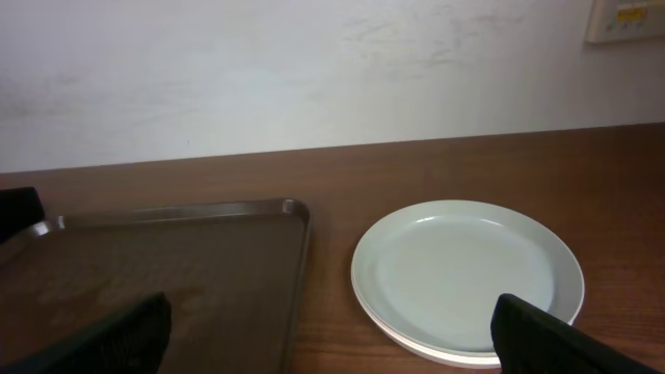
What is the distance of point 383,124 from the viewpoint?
598 mm

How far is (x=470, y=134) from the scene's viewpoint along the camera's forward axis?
593 millimetres

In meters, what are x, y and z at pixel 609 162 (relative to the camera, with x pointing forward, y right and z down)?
(0.469, 0.394, -0.033)

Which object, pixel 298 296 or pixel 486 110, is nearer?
pixel 298 296

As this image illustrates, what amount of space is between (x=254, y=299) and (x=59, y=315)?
7.84 inches

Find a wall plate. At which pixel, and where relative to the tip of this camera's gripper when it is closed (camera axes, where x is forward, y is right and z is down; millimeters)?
[627,19], offset (384, 426, -273)

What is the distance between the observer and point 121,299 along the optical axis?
1.128ft

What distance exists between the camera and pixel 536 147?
1.758ft

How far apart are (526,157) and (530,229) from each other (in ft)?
0.735

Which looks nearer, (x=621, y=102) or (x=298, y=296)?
(x=298, y=296)

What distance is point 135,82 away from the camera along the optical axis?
1.956ft

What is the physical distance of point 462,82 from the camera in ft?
1.807

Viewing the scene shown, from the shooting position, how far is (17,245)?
44.8 cm

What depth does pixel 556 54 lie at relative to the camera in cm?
51.8

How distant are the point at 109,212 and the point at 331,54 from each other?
0.412 meters

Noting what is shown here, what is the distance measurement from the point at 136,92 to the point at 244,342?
521 millimetres

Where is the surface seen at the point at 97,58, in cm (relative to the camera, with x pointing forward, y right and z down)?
(58.1, -40.4, -22.1)
